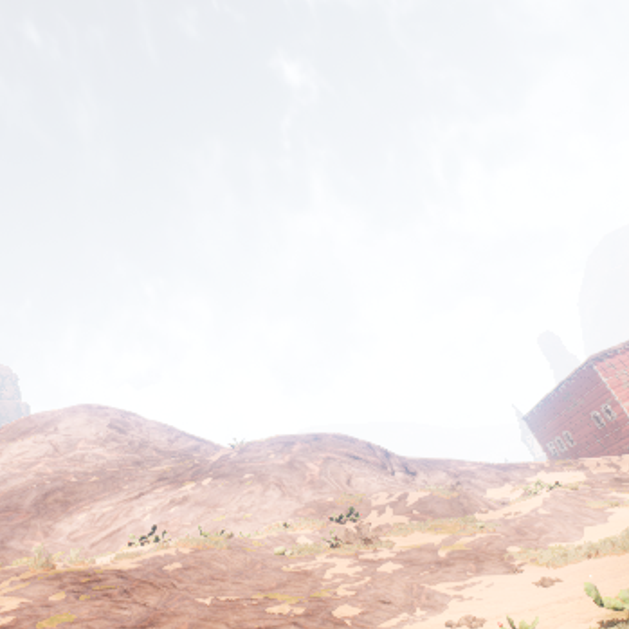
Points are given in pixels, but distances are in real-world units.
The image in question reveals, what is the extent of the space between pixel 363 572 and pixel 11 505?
1905 centimetres

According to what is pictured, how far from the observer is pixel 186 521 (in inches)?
808

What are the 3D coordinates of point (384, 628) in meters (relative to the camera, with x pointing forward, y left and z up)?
(8.93, -1.06, -4.90)

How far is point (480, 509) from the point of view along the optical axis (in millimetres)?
19757

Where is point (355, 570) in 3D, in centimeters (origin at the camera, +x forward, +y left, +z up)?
(1211, -84, -544)

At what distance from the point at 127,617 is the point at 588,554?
29.2 feet

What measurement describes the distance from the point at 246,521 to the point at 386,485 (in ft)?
23.4

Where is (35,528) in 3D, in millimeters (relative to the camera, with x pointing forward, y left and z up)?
(21994, 11018, -8533)

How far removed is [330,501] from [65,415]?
2803cm

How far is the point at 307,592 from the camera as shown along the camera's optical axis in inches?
417

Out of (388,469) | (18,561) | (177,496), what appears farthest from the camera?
(388,469)

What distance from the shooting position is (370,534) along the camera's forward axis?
1505 centimetres

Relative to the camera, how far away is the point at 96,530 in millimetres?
21369

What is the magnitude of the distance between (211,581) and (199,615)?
1795 millimetres

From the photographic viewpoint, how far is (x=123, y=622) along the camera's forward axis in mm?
8360

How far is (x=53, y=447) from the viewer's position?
34.0 metres

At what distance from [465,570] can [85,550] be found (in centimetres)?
1392

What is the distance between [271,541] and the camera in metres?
15.5

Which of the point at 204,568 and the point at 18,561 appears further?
the point at 18,561

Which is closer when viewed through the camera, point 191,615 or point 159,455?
point 191,615

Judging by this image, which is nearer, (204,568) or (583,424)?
(204,568)

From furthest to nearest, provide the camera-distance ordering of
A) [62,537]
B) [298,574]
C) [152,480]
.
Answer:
[152,480] → [62,537] → [298,574]

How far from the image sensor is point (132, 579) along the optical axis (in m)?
10.2
